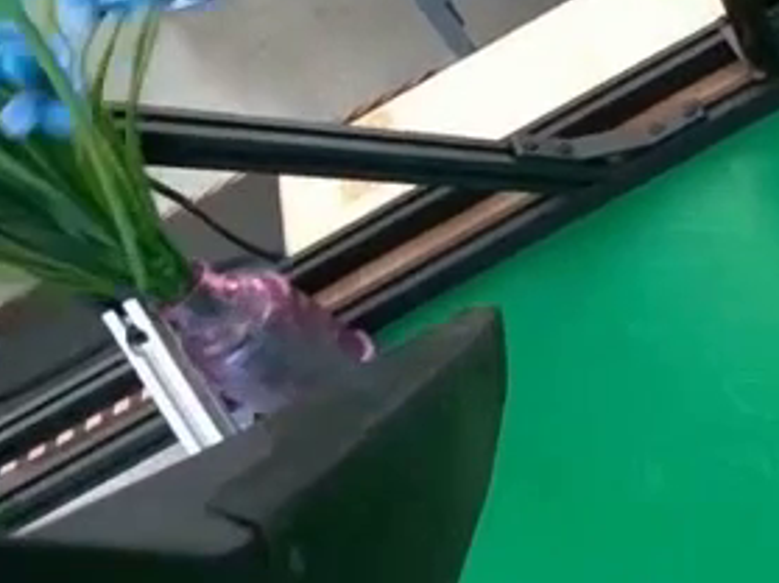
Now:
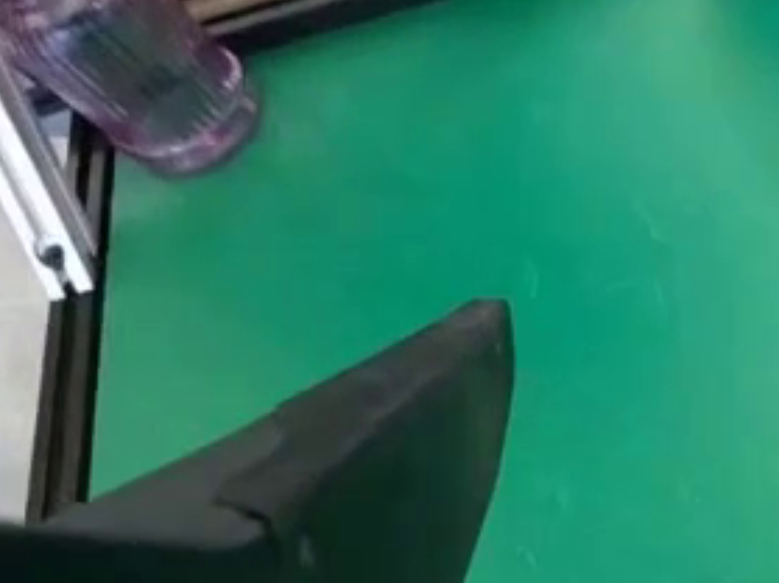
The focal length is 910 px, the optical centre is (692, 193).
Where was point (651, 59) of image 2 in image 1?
[715, 261]
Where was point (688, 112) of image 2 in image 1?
[755, 302]
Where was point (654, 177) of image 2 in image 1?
[737, 365]
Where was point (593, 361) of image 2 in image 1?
[716, 542]
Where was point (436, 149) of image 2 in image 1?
[549, 378]
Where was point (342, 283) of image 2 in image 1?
[491, 513]
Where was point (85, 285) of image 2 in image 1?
hidden
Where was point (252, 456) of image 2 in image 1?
on the gripper
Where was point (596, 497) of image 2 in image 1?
out of view
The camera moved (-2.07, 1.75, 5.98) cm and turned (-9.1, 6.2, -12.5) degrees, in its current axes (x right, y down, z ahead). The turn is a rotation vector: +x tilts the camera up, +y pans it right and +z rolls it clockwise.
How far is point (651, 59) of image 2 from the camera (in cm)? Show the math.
In image 1: (715, 261)
Lens distortion: small
Corrected for the turn = (715, 261) rotated by (9.1, -6.2, 12.5) degrees = (617, 110)
Shift in y = 110 - 59 = 51 px
Pixels from centre = 110 - 193 = -83 px
Depth = (focal length × move down - pixels from centre × move ahead) / shift = (910 × 1.75 - (-83) × 5.98) / 51 = (1592.5 - (-496.34)) / 51 = 2088.84 / 51 = 41.0 cm
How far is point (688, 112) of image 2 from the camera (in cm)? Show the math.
In image 1: (755, 302)
Lens distortion: small
Corrected for the turn = (755, 302) rotated by (9.1, -6.2, 12.5) degrees = (648, 158)
Shift in y = 158 - 112 = 46 px
Pixels from centre = 158 - 193 = -35 px
Depth = (focal length × move down - pixels from centre × move ahead) / shift = (910 × 1.75 - (-35) × 5.98) / 46 = (1592.5 - (-209.3)) / 46 = 1801.8 / 46 = 39.2 cm
